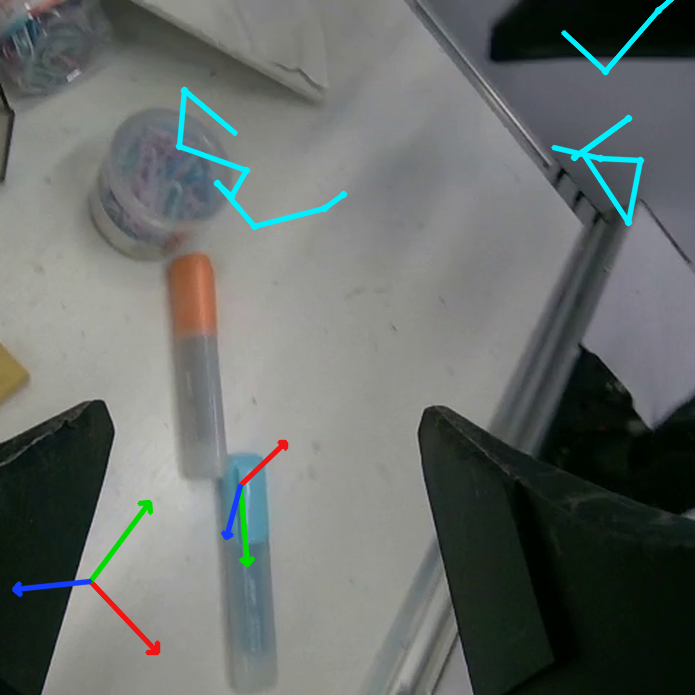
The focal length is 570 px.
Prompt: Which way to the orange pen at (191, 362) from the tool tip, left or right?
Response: left

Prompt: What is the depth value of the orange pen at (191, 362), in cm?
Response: about 29.2 centimeters

